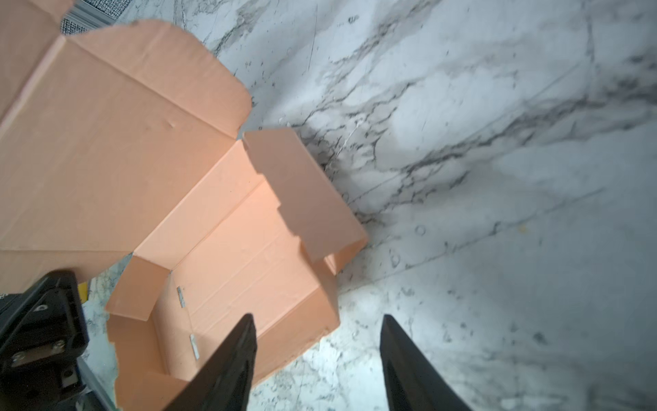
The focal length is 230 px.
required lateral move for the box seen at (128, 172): left
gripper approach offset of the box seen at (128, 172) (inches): 3
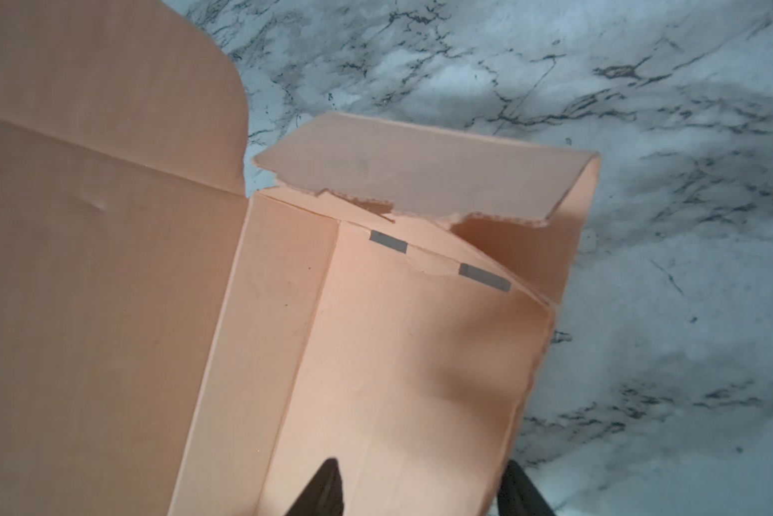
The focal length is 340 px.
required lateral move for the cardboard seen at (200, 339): left
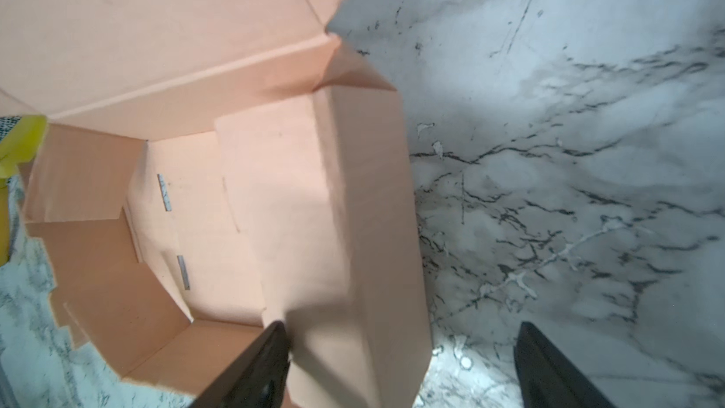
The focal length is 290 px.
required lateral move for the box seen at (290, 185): left
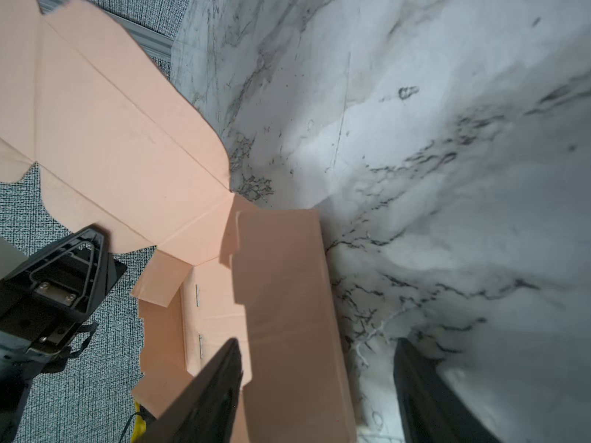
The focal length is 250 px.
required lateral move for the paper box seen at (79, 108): left
